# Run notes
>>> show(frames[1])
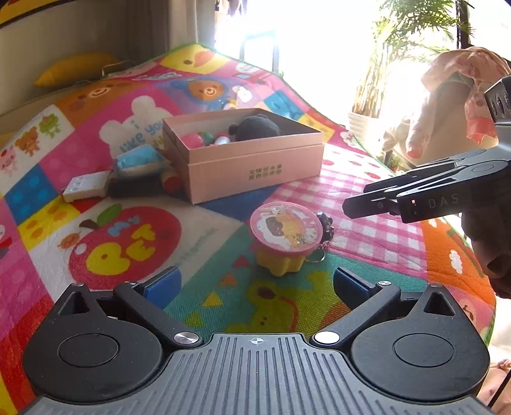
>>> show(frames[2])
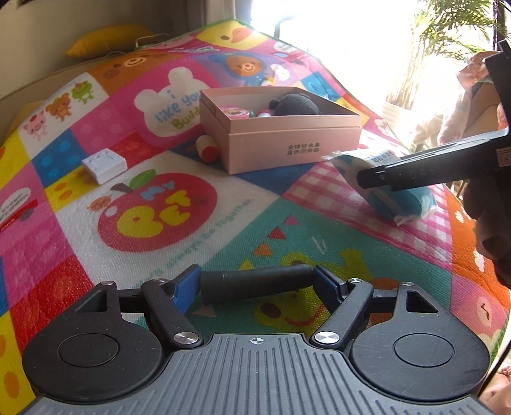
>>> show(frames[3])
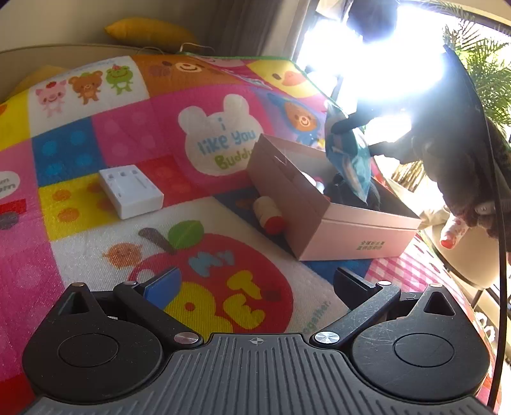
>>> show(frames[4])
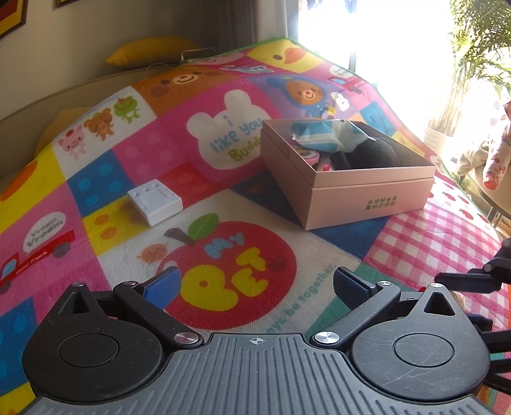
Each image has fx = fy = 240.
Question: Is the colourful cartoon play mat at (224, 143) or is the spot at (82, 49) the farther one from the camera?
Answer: The spot at (82, 49).

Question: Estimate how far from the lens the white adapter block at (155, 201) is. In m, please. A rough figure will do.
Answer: About 0.27 meters.

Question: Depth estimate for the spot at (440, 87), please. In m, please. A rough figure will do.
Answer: About 1.16 meters.

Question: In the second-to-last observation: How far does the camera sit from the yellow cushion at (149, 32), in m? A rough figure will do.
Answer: About 0.66 meters.

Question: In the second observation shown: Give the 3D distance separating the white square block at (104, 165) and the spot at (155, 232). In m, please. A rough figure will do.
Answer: About 0.16 meters.

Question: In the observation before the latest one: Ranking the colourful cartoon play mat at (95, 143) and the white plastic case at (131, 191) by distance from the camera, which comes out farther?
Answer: The colourful cartoon play mat.

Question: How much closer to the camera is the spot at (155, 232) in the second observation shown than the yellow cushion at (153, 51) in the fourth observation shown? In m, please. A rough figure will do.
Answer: 0.54 meters.

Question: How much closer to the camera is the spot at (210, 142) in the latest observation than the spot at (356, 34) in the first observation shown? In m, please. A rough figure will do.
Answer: 0.99 meters.

